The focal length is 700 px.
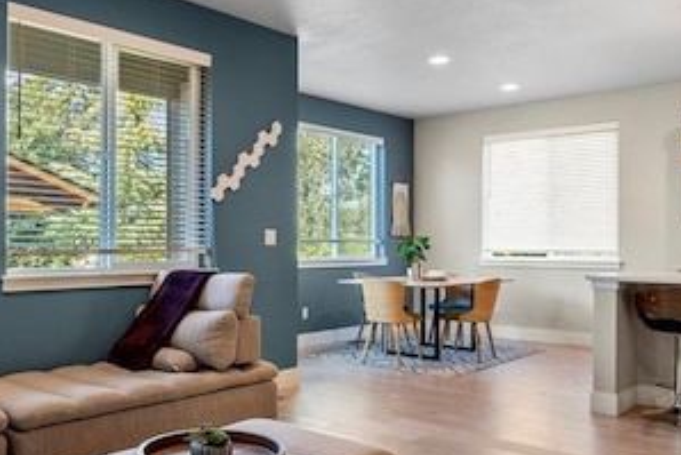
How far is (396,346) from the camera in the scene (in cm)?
702

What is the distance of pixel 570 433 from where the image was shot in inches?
175

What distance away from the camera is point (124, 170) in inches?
173

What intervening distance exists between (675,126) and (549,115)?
1304mm

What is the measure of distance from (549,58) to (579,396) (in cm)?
301

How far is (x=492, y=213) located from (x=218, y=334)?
5775mm

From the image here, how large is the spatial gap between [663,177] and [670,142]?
0.35 metres

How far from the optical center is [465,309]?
688 cm

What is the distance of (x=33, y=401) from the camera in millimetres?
2975

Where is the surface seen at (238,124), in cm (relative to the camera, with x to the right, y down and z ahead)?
(-76, -75, 516)

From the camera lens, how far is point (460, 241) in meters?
9.26

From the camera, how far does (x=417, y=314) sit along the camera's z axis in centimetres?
695

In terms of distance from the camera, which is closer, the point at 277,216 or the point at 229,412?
the point at 229,412

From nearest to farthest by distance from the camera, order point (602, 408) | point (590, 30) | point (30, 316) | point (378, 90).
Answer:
point (30, 316) < point (602, 408) < point (590, 30) < point (378, 90)

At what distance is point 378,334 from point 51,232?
5.17 metres

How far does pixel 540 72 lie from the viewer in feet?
23.7

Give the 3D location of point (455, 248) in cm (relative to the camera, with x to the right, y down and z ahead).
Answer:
(141, 28, 930)

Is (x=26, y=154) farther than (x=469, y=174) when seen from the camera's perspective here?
No

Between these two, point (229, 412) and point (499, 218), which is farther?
point (499, 218)

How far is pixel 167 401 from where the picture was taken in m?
3.48

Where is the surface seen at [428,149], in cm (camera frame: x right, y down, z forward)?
(109, -100, 954)

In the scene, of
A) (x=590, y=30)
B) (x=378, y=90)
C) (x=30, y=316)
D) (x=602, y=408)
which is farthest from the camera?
(x=378, y=90)

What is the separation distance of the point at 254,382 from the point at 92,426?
44.2 inches
